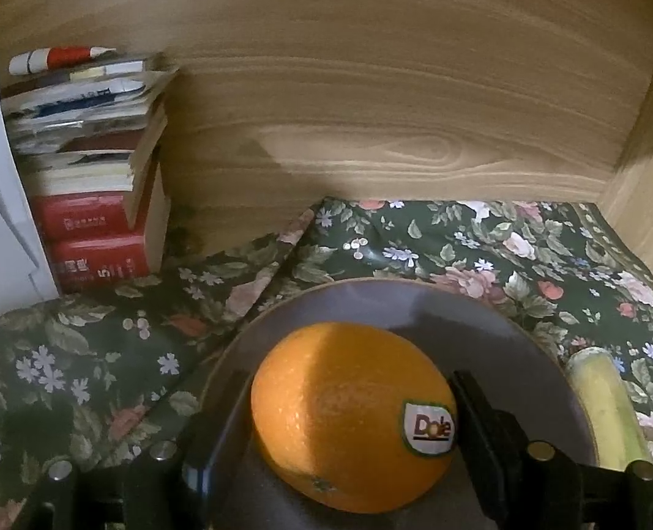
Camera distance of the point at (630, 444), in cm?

12.8 cm, roughly.

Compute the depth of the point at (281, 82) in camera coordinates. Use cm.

About 25.5 cm from the camera.

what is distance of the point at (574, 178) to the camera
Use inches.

About 14.8 in from the camera.

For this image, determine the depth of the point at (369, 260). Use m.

Its depth is about 0.282 m.

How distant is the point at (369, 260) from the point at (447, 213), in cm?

Best guess: 9.8 cm.

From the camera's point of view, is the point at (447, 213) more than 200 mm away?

Yes

